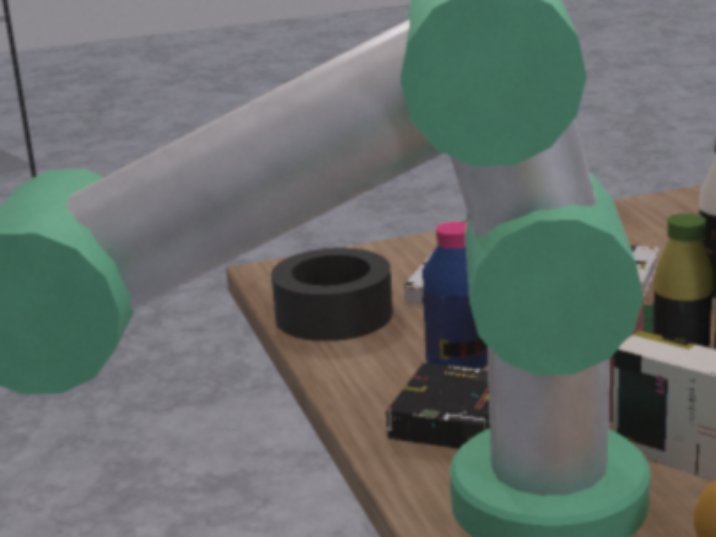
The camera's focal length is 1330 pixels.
In this image, the depth of the bottle seen at (684, 284) is roughly 1.053 m.
The bottle seen at (684, 284) and point (413, 413) sit about 0.241 m from each other.
Point (217, 396) appears at a camera distance of 2.512 m.
Along the camera's viewing axis, point (9, 261) is 0.797 m out.
The distance between the lens and point (511, 442) is 0.904 m.
Going straight from point (217, 396) to point (422, 64) covers 1.799 m.
In camera coordinates, point (422, 64) has a depth of 0.776 m.
From the lens, point (408, 342) is about 1.221 m away.
